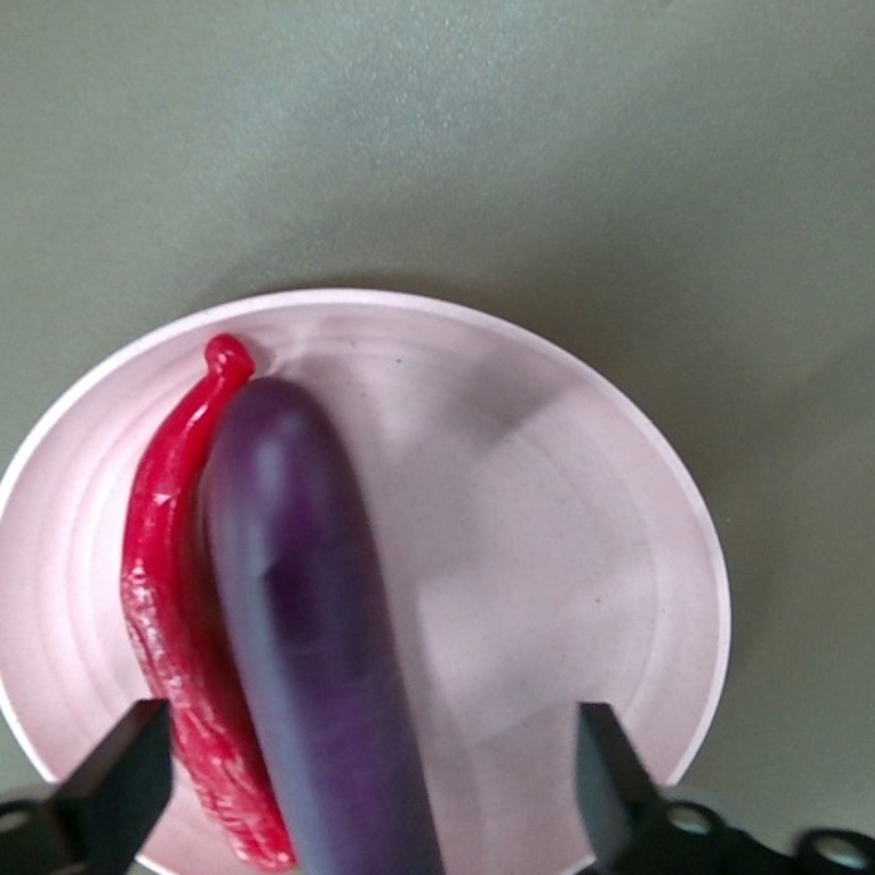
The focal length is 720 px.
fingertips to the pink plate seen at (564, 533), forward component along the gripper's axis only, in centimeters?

approximately 3.4 cm

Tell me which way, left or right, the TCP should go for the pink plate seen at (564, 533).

right

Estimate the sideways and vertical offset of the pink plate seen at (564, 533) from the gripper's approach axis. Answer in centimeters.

4.9 cm to the right, 3.7 cm up

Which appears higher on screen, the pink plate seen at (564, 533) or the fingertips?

the pink plate seen at (564, 533)

